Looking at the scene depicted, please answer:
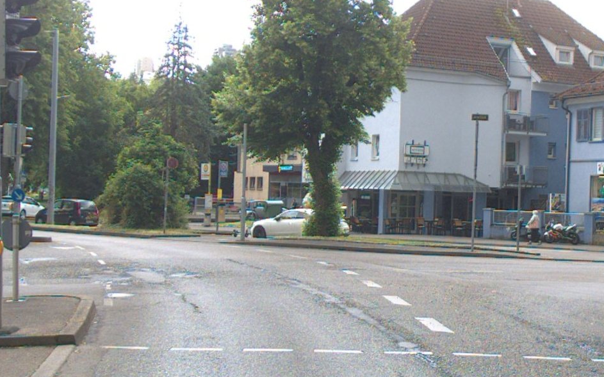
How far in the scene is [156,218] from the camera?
4447cm

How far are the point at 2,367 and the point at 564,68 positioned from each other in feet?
183

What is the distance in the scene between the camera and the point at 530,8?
214 ft

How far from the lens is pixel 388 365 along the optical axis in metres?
9.38

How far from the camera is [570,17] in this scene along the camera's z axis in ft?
216

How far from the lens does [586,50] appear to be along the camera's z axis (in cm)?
6265

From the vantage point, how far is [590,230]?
47.6m

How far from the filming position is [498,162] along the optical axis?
189ft

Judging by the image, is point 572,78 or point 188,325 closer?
point 188,325

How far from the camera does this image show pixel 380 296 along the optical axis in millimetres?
16395

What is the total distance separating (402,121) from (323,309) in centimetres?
4269

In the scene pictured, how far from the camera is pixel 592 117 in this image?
52473mm

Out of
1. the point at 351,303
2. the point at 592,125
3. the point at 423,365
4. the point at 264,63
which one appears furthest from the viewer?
the point at 592,125

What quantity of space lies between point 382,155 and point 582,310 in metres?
43.0

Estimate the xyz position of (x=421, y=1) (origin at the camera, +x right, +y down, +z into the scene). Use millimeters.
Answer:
(7373, -11037, 63791)

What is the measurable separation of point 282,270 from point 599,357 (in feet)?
39.9

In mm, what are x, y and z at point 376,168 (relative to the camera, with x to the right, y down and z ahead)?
(4240, -1114, 58875)

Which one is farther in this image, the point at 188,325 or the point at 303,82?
the point at 303,82

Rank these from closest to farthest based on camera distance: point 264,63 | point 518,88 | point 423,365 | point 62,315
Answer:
point 423,365
point 62,315
point 264,63
point 518,88

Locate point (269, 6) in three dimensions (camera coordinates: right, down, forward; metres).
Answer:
(-1.08, -5.89, 35.39)

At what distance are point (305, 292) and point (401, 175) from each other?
3998 cm

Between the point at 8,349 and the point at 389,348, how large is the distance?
12.2 feet
